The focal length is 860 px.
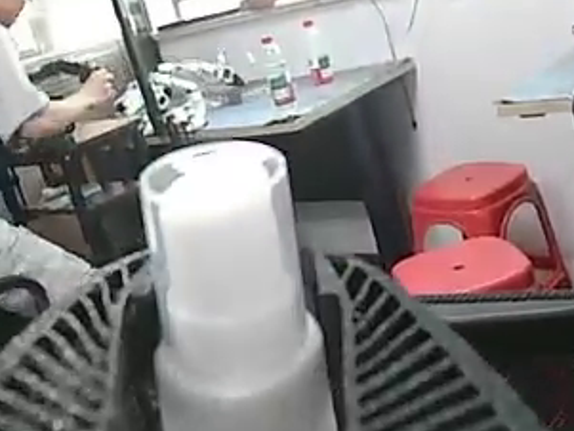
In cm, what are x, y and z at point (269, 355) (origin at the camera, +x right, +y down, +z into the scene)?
(-0.2, 1.8, 11.8)

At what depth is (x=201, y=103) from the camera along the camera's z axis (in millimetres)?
2520

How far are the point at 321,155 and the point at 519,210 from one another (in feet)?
1.89

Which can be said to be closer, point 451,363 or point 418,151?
point 451,363

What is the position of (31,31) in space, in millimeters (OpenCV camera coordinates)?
(-927, -665, 3078)

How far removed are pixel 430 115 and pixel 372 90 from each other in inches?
7.77

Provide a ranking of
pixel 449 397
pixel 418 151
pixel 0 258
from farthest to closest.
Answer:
pixel 418 151
pixel 0 258
pixel 449 397

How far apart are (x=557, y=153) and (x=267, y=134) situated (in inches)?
30.90

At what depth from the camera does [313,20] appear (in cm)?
268.0

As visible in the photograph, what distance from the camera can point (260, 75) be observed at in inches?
112.98

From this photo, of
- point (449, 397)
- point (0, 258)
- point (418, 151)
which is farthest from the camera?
point (418, 151)

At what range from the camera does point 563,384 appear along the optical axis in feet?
1.67

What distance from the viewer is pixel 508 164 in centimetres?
235.7

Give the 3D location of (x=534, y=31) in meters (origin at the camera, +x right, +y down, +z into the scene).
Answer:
(0.647, -0.479, 2.223)

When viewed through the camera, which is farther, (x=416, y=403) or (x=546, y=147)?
(x=546, y=147)

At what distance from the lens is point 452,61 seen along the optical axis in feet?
7.93

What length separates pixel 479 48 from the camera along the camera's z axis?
7.700ft

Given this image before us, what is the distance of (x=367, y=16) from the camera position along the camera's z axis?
2.55m

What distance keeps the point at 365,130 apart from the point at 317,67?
349mm

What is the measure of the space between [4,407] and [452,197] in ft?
7.28

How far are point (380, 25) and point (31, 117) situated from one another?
1.05m

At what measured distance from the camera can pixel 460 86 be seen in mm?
2430

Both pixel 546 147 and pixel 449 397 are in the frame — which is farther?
pixel 546 147
